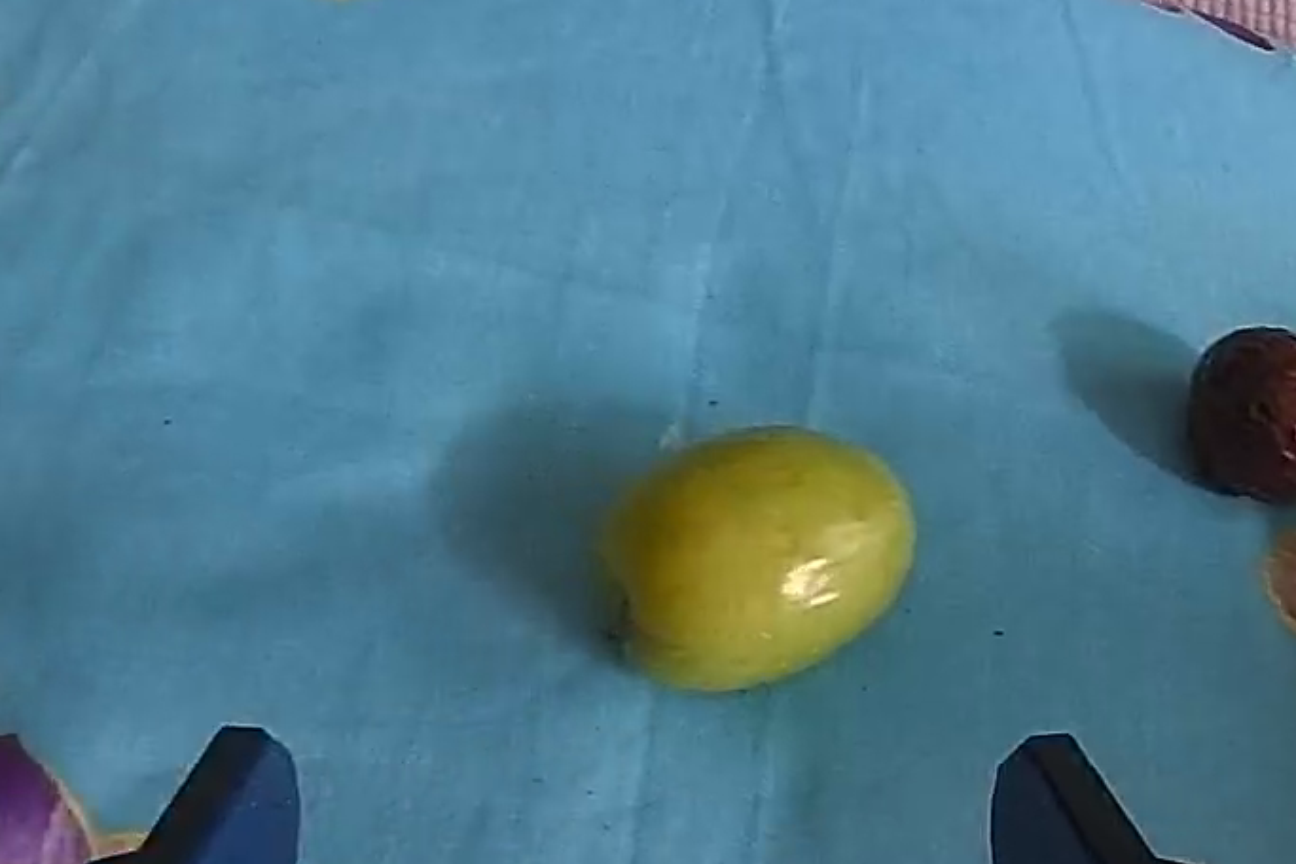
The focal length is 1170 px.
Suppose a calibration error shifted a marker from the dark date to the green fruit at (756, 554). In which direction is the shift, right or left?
left

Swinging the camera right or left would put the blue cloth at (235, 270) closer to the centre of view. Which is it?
left

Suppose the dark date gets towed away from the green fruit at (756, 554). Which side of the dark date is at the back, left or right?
left

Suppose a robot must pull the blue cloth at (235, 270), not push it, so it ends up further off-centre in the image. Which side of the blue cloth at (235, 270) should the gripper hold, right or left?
left

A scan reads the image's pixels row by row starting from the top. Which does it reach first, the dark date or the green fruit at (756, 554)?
the dark date

